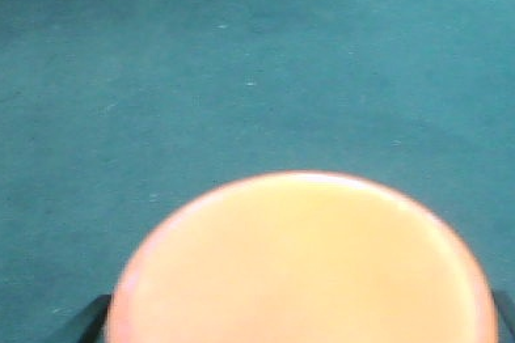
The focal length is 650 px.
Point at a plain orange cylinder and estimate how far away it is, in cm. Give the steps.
Location: (302, 333)
Endpoints: (108, 332), (494, 332)
Apparent size = 494 - 108 = 386 px
True size ≈ 4.8 cm
Depth = focal length · true size / apparent size = 650 · 4.8 / 386 = 8.1 cm
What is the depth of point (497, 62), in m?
0.71
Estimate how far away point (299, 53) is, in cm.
72.4
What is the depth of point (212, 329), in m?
0.08
